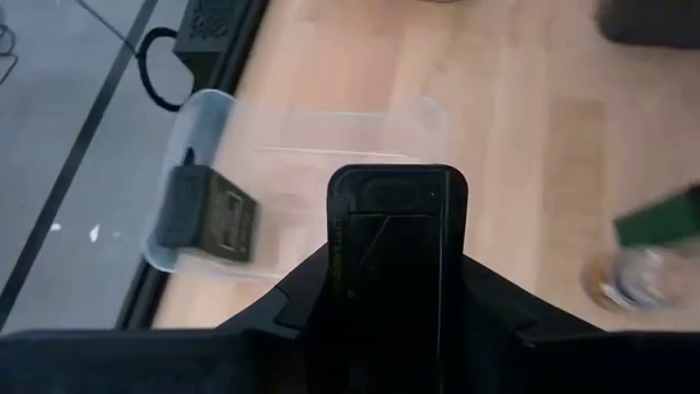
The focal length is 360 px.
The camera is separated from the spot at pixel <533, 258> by 27 cm.
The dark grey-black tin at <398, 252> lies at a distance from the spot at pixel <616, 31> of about 36 cm.
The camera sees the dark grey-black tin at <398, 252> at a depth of 8 cm.
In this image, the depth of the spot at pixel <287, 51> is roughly 37 cm.
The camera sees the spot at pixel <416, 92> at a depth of 33 cm.
